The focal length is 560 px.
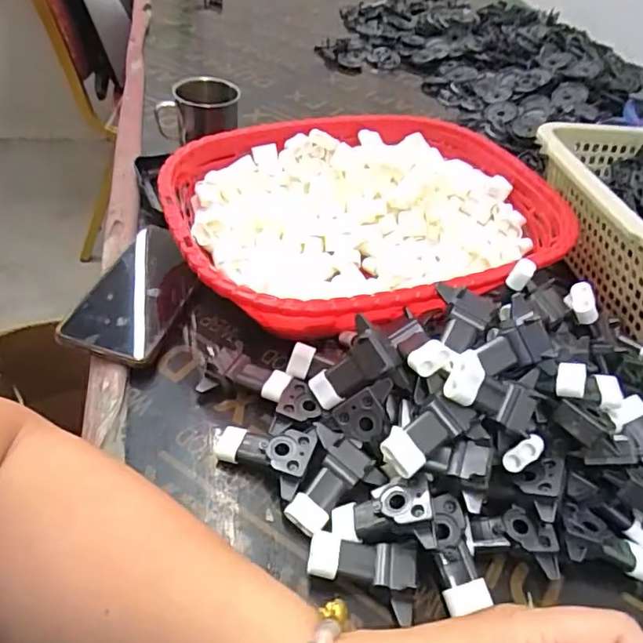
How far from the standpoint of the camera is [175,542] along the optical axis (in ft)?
0.875

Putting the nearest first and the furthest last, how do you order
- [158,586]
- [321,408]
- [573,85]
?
[158,586]
[321,408]
[573,85]

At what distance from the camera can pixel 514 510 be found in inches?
14.27

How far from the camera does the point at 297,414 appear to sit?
15.73 inches

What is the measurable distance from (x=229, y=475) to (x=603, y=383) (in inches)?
10.68

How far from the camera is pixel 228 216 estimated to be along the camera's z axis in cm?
49.7

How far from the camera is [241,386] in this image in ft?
1.404

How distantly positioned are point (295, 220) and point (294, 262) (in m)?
0.049

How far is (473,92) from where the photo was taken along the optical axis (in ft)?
2.910

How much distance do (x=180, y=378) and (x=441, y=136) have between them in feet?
1.235

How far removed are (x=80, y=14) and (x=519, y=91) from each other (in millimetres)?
1013

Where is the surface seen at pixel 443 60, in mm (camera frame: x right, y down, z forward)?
(210, -448, 967)

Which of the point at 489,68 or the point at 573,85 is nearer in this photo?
the point at 573,85

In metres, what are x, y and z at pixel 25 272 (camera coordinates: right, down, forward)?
(-0.769, -0.127, 1.462)

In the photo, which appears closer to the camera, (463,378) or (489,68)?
(463,378)

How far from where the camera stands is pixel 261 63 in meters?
0.885

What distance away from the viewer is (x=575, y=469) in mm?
380

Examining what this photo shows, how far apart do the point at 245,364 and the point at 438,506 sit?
0.175 m

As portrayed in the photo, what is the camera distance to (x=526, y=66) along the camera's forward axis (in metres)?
0.889

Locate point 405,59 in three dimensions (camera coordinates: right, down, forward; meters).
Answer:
(0.148, -0.462, 0.990)

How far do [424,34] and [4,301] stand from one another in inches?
45.99

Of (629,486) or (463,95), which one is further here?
(463,95)

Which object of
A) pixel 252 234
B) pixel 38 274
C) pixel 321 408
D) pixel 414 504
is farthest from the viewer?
pixel 38 274
